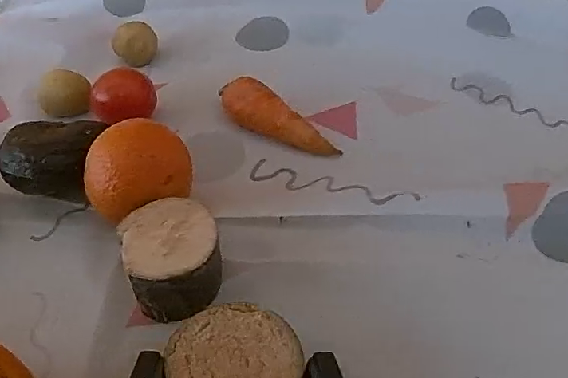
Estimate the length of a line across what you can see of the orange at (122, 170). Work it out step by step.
Physical span ≈ 3.8 cm
Edge pixels: (84, 185), (185, 147)
Span in the image = √((185 - 84)² + (185 - 147)²) = 108 px
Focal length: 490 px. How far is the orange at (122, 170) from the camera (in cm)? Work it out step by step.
Depth = focal length × physical span / span in the image = 490 × 3.8 / 108 = 17.2 cm
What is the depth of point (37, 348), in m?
0.148
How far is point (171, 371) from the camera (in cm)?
11.1
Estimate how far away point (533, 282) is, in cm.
14.5
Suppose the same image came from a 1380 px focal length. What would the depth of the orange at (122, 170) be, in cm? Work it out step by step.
Depth = focal length × physical span / span in the image = 1380 × 3.8 / 108 = 48.6 cm
